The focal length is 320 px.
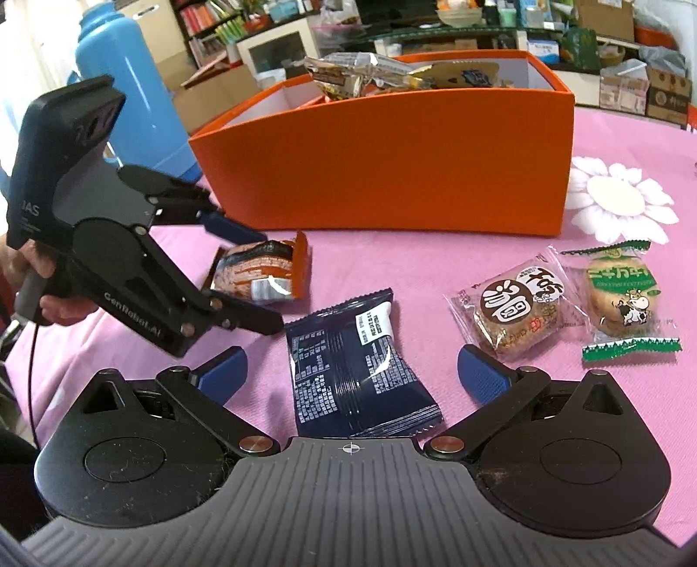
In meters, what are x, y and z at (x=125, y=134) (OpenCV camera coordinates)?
(-0.332, -0.202, 0.351)

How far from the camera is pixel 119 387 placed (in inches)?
2.57

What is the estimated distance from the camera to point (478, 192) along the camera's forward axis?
7.35 inches

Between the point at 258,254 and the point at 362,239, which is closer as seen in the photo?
the point at 258,254

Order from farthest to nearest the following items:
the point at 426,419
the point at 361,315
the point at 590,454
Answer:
the point at 361,315, the point at 426,419, the point at 590,454

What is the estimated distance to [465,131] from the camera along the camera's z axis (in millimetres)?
160

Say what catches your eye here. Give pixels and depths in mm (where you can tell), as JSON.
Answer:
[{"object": "pink desk", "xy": [436, 262], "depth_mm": 204}, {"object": "clear-wrapped brown cake", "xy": [519, 305]}, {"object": "dark navy packet", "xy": [362, 371], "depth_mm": 141}, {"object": "green-trimmed biscuit pack", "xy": [623, 297], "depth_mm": 124}, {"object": "orange-brown packet", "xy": [262, 275], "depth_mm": 196}]

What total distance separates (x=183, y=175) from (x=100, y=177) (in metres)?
0.316

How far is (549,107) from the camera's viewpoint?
130 millimetres

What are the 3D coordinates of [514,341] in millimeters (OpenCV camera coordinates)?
(72, 30, 134)

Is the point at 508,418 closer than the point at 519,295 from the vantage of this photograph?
Yes

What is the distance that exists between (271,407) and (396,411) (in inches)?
2.76

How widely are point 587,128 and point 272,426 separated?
441mm

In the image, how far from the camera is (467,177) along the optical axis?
18.2 centimetres

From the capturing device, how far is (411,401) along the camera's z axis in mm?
126

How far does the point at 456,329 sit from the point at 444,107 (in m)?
0.119

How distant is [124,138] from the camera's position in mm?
354

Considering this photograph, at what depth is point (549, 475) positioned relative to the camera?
42mm
